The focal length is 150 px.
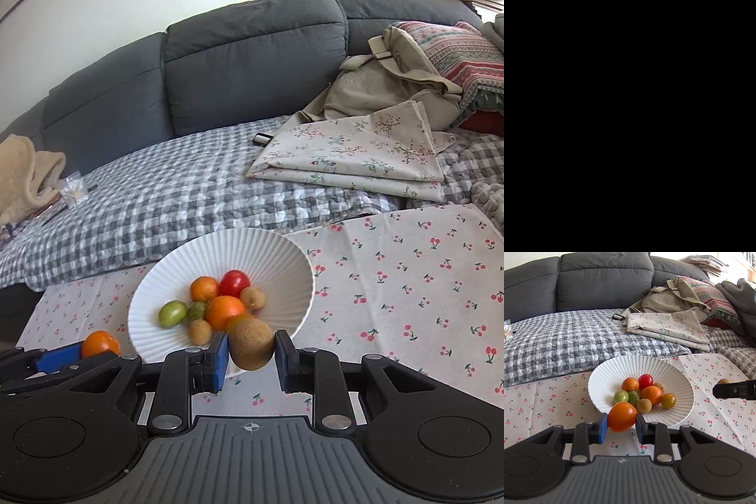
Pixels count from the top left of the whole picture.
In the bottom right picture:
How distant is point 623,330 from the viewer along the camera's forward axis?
458 millimetres

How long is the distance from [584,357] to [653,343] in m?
0.209

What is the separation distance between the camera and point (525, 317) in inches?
24.45

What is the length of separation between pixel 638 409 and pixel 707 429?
0.498ft

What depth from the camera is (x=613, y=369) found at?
0.332 metres

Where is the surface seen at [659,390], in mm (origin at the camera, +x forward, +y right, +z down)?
(275, 57, 24)

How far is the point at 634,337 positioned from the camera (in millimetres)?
431

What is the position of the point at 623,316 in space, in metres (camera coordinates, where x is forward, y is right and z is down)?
(0.586, -0.026, -0.265)

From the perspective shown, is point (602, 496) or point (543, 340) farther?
point (543, 340)

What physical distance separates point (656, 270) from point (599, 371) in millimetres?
879

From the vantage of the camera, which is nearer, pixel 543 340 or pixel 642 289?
pixel 543 340

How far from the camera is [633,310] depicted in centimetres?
67.9

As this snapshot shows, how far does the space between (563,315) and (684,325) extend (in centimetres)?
58.5

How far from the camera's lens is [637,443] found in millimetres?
229

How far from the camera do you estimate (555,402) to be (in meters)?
0.283

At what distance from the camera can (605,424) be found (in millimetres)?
127

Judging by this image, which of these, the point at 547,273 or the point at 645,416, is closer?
the point at 645,416
